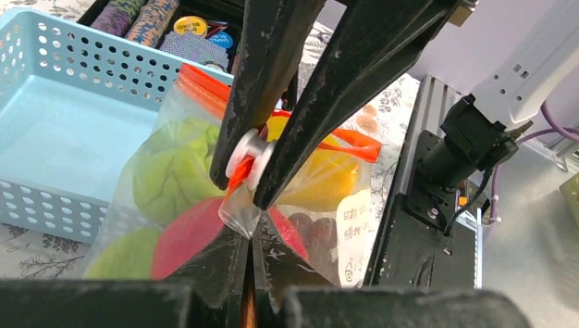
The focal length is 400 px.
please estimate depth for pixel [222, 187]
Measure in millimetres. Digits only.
117
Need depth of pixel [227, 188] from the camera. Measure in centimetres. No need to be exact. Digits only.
11
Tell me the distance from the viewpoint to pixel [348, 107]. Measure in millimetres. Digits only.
123
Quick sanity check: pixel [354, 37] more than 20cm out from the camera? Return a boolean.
False
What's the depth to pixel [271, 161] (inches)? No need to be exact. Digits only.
4
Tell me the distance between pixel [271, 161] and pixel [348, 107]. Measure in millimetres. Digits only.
32
